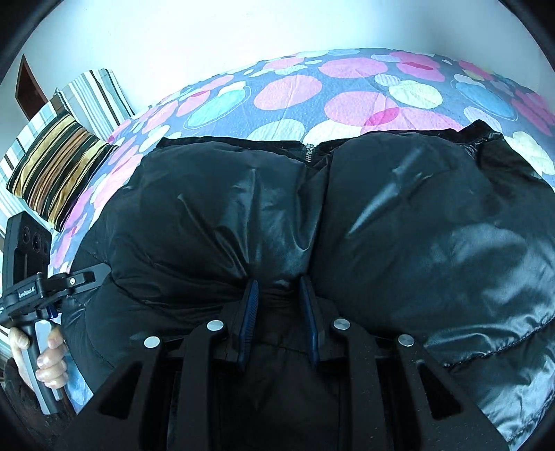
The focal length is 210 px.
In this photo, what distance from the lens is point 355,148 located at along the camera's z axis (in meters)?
0.13

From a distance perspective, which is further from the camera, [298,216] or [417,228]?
[298,216]

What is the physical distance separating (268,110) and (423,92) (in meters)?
0.27

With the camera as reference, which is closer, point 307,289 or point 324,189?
point 307,289

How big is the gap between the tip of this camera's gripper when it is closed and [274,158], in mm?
86

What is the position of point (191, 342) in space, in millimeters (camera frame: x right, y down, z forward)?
(-30, 37, 61)

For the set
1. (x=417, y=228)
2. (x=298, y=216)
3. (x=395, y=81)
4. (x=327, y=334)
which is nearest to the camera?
(x=327, y=334)

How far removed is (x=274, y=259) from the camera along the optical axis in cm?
11.0

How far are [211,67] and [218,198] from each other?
0.81 metres

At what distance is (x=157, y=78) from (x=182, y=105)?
1.389 ft

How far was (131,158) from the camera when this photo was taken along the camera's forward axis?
0.42 meters

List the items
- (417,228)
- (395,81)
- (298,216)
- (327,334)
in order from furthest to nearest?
(395,81), (298,216), (417,228), (327,334)

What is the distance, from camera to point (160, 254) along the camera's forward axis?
10.9 centimetres

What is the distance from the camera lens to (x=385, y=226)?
0.330 feet

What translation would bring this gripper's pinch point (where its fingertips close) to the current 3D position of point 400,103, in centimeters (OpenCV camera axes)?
(17.4, -22.8, 10.7)

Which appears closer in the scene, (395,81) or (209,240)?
(209,240)

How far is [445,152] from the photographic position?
0.10 metres

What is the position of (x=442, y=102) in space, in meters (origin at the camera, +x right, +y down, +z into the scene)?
(0.258, -0.210, 0.217)

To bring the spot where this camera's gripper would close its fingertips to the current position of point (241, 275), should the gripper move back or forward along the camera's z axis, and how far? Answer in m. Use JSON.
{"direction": "back", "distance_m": 0.020}

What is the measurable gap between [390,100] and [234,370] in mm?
358

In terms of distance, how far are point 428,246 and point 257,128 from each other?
28.1 centimetres

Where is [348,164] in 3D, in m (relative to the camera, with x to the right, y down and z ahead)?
(0.041, -0.043, 0.123)

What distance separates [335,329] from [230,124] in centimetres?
35.1

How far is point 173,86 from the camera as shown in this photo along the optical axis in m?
0.68

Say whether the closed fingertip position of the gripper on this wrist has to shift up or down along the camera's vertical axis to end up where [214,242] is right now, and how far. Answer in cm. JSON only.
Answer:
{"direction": "up", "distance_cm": 3.2}

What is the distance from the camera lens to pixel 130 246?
111 millimetres

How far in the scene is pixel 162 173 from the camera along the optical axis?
12.8 centimetres
